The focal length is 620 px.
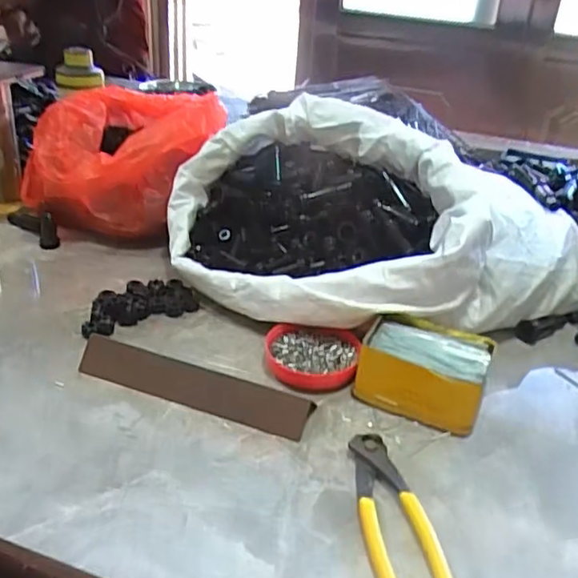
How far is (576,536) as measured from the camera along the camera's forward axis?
446 millimetres

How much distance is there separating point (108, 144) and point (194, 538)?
63.6 cm

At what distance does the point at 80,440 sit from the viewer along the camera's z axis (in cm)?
49.0

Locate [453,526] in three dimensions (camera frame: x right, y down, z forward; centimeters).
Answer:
(12.0, 17.4, 45.2)

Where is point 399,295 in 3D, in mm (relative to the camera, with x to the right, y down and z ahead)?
(102, 6, 570)

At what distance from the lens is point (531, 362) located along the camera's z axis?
2.122 feet

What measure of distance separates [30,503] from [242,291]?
0.280m

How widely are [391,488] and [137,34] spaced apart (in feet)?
5.717

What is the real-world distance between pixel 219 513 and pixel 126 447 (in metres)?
0.099

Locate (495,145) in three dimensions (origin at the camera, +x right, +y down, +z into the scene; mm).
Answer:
(401, -279, 1200)

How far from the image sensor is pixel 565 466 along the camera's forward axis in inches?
20.21

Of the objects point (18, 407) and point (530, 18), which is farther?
point (530, 18)

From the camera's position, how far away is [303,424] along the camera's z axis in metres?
0.516

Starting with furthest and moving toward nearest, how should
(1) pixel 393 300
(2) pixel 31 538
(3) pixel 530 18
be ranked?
(3) pixel 530 18, (1) pixel 393 300, (2) pixel 31 538

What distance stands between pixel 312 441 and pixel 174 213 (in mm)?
351

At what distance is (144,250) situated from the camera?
2.570 ft

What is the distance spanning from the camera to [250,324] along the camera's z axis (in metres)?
0.653

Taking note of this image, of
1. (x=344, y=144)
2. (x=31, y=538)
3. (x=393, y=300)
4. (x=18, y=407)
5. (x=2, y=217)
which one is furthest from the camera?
(x=2, y=217)

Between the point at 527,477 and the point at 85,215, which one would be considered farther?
the point at 85,215

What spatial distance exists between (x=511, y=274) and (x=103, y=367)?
40.7cm

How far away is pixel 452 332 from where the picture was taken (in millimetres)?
571

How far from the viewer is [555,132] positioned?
201.0 cm

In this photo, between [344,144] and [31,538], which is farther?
[344,144]
